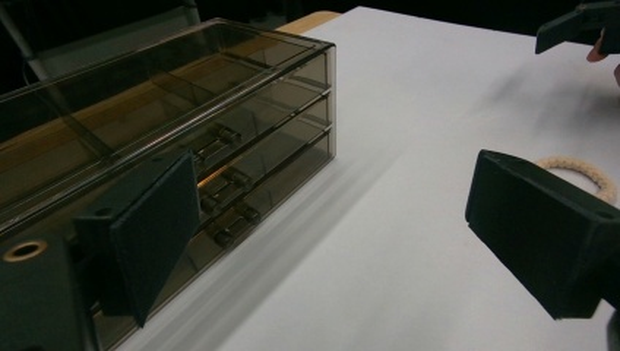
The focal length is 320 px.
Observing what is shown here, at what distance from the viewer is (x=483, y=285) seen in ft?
0.655

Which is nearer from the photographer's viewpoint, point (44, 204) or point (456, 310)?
point (44, 204)

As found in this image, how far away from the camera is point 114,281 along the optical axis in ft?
0.212

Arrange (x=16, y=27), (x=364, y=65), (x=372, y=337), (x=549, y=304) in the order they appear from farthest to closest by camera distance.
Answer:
(x=16, y=27), (x=364, y=65), (x=372, y=337), (x=549, y=304)

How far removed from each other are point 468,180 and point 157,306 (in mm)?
253

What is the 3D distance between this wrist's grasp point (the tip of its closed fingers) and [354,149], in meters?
0.204

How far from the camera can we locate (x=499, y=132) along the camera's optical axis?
0.316m

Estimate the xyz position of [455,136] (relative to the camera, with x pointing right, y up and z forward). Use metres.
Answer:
(0.144, 0.039, 0.314)

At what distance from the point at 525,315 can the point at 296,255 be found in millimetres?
144

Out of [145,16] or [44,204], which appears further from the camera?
[145,16]

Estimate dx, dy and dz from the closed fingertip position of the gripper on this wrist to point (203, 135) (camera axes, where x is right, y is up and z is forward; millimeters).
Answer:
(-62, 17, 65)

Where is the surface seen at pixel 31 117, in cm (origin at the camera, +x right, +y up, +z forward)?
(-19.1, 4.0, 21.5)

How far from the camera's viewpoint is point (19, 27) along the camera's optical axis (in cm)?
119.0

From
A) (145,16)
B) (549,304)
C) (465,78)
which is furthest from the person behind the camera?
(145,16)

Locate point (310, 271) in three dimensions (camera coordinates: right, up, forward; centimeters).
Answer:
(0.0, -6.4, 21.4)

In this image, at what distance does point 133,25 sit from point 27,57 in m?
0.439

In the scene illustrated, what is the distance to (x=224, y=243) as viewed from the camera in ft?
0.688

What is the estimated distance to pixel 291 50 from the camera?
244mm

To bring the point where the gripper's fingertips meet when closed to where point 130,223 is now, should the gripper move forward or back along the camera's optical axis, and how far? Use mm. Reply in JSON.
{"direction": "back", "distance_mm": 43}

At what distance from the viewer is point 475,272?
0.207m

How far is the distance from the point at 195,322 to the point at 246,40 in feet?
0.725

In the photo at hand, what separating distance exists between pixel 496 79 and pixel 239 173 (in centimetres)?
35.7

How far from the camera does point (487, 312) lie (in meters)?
0.188

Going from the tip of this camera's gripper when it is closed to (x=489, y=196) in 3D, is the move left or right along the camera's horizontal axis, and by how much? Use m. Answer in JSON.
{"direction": "right", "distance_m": 0.046}

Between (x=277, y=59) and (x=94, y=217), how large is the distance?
8.83 inches

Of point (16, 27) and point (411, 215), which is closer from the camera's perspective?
point (411, 215)

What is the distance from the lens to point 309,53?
21.7 centimetres
